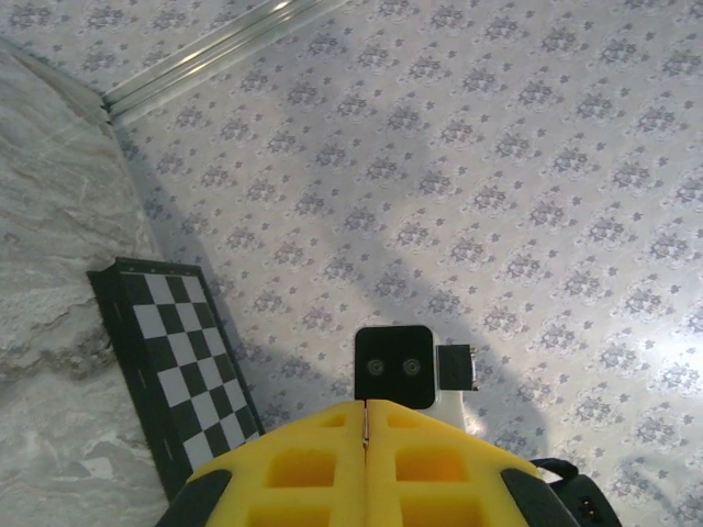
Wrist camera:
distance camera the point at column 15, row 176
Answer in centimetres. No need to be exact.
45
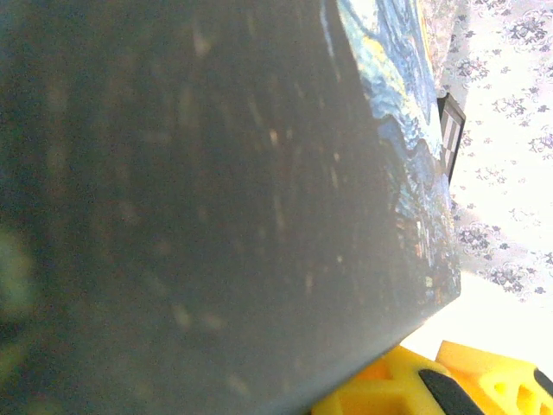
distance camera the point at column 498, row 105
Answer in centimetres. No need to be exact.
57
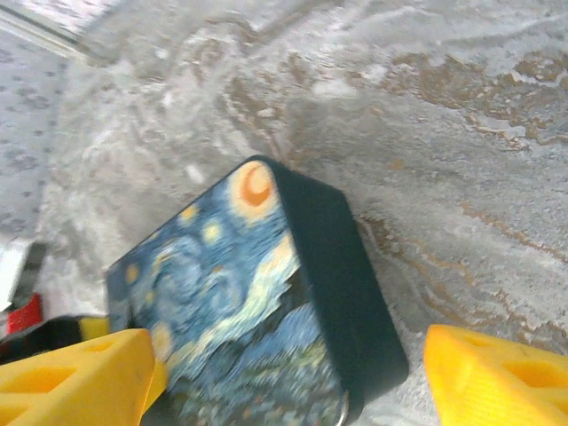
distance camera the point at column 126, row 201
Answer in centimetres. No need to be exact.
41
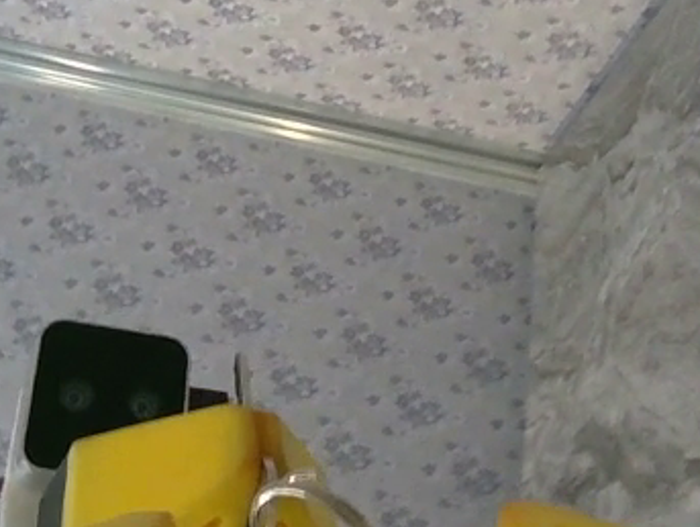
distance camera the point at column 456, row 135
Answer in centimetres. No need to be exact.
91
